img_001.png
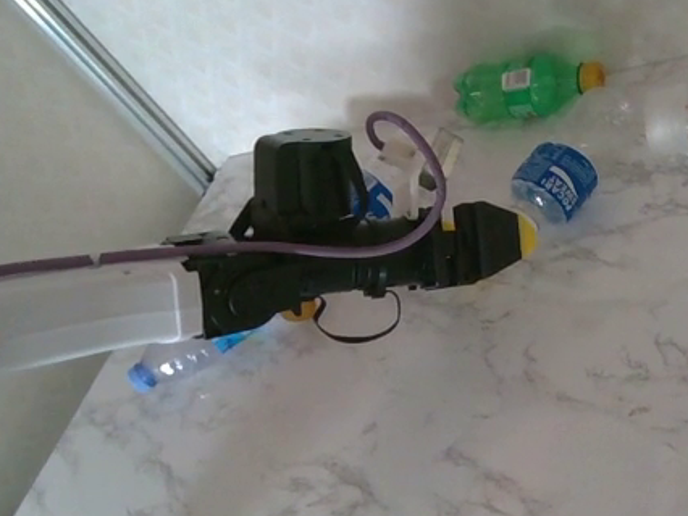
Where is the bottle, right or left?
Right
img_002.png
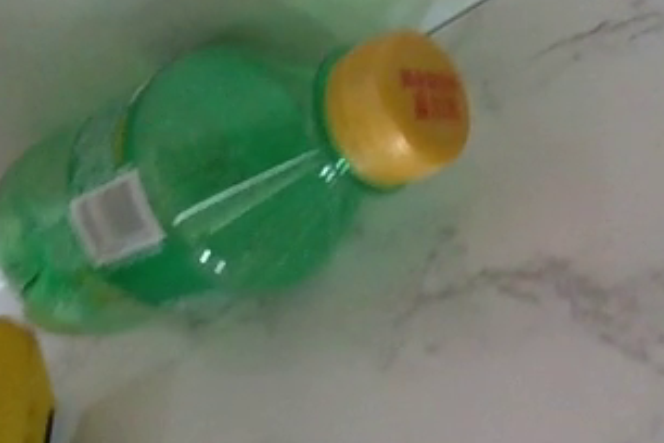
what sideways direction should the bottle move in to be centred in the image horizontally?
Right
